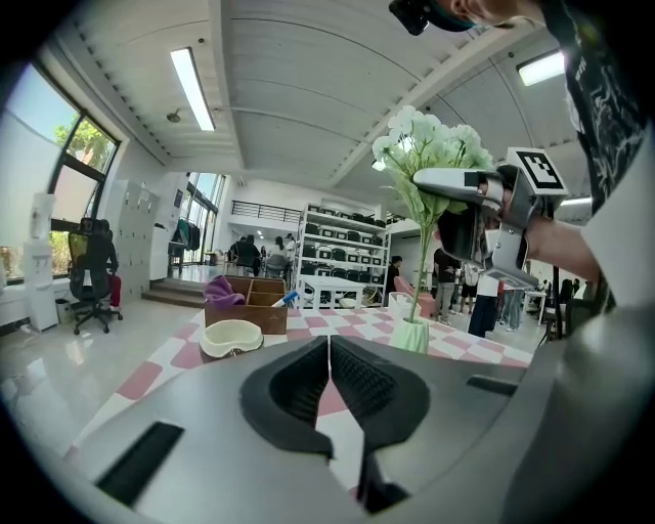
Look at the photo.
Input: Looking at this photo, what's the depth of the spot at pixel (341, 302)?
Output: approx. 2001 mm
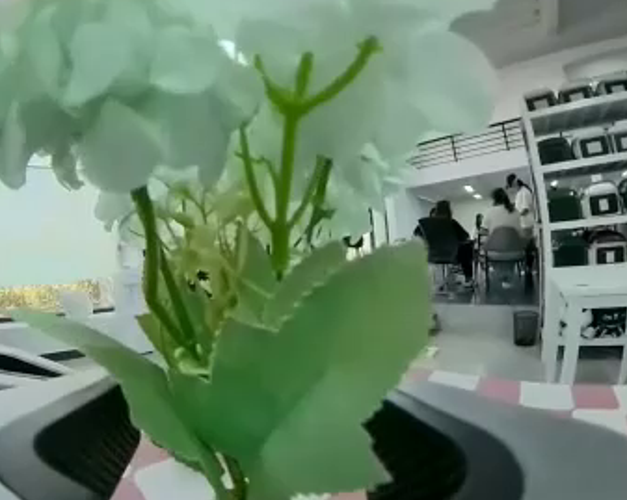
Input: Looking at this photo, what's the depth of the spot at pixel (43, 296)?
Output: approx. 2068 mm
